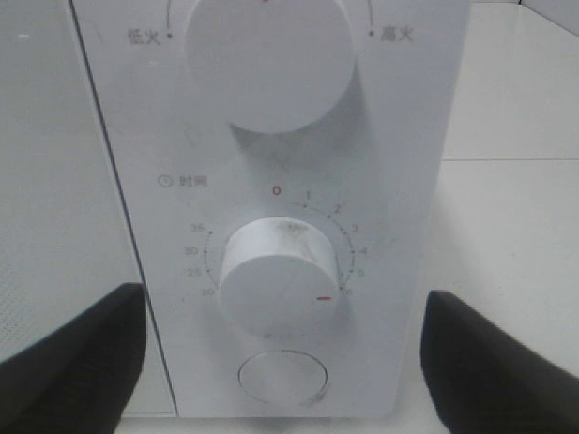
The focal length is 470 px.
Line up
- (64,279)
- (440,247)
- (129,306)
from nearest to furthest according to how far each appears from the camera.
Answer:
(129,306), (64,279), (440,247)

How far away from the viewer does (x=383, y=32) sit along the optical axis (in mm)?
111

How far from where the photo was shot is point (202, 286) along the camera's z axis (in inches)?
6.35

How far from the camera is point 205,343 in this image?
0.589 ft

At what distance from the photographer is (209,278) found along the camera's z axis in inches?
6.26

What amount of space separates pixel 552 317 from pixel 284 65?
0.252 m

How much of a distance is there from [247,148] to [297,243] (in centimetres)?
3.1

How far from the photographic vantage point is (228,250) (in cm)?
14.5

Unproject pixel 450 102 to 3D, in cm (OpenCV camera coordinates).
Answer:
(4.2, -3.0, 12.2)

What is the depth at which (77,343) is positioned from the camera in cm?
8.6

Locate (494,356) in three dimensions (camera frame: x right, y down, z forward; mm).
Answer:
(38, 26, 90)

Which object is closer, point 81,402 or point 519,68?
point 81,402

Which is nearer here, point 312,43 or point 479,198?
point 312,43

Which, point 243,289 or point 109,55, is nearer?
point 109,55

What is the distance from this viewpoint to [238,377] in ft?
0.631

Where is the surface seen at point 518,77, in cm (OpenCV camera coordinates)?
(28.8, -17.6, 58.9)

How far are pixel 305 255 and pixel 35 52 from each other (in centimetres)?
8.7

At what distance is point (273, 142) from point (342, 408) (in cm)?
13.0

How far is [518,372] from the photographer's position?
0.084 metres

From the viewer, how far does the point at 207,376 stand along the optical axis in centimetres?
19.2

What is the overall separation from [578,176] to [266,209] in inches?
14.31

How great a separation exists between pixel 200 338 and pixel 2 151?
9.2 centimetres

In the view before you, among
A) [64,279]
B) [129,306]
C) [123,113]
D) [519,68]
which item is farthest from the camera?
[519,68]
